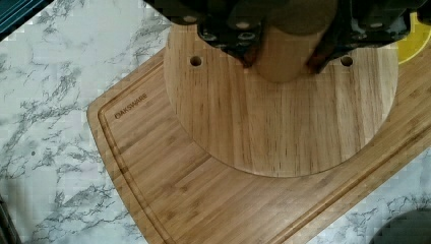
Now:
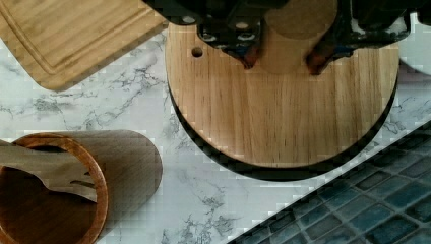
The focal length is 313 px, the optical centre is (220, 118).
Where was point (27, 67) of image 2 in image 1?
out of view
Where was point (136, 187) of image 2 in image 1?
out of view
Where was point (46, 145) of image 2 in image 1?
out of view
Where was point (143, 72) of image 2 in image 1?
out of view
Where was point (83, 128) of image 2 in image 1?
out of view
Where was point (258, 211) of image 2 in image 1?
out of view
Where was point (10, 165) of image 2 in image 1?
out of view
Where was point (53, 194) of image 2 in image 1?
out of view
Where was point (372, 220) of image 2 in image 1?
out of view
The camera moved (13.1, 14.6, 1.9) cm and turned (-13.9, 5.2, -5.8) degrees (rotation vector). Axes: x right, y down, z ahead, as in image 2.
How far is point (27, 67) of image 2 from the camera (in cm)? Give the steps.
In image 1: out of view, so can't triangulate
Estimated depth ≈ 35.1 cm
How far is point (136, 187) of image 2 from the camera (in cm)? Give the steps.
In image 1: out of view, so can't triangulate
Estimated depth ≈ 27.4 cm
